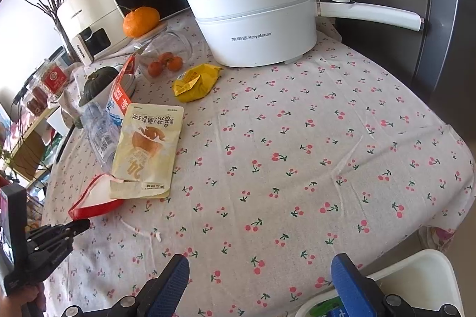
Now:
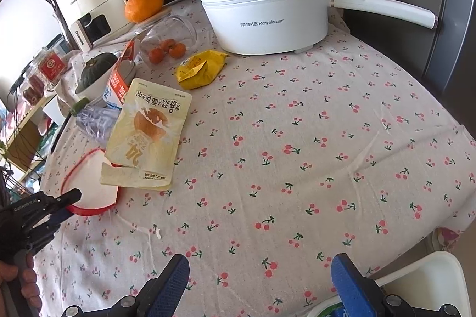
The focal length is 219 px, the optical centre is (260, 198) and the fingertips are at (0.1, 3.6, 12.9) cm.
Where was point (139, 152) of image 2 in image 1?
[139, 166]
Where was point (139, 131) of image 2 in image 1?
[138, 149]
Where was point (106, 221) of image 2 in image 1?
[110, 226]
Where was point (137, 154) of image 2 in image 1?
[138, 169]
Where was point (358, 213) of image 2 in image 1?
[341, 214]
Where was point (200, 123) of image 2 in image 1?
[196, 135]
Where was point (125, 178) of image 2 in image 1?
[130, 191]
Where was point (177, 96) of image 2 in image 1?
[170, 112]
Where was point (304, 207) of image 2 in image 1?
[290, 210]
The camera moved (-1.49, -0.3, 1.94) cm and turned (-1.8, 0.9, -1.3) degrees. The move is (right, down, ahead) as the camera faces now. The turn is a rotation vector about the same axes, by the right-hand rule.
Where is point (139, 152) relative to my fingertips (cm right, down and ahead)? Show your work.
In image 1: (139, 166)
Lens distortion: too large to triangulate
Depth ≈ 22.8 cm
Right of the camera ≈ -14.5 cm
Down from the camera ≈ -5.5 cm
Offset = (right, down, depth) − fingertips = (-14.5, -5.5, 22.8) − (0.1, 3.6, 12.9) = (-14.6, -9.1, 9.9) cm
If I closed now, would that point be between the fingertips? no
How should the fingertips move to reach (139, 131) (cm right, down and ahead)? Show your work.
In image 1: (138, 149)
Lens distortion: too large to triangulate
Depth ≈ 23.0 cm
Right of the camera ≈ -14.9 cm
Down from the camera ≈ -8.1 cm
Offset = (right, down, depth) − fingertips = (-14.9, -8.1, 23.0) − (0.1, 3.6, 12.9) = (-15.0, -11.7, 10.1) cm
If I closed now, would that point be between the fingertips? no
